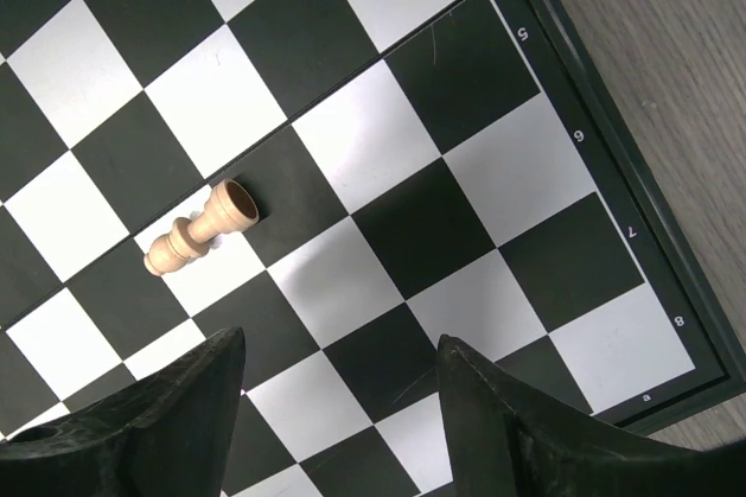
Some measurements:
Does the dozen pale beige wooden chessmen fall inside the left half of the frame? yes
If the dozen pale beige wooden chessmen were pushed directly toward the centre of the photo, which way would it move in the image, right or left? right
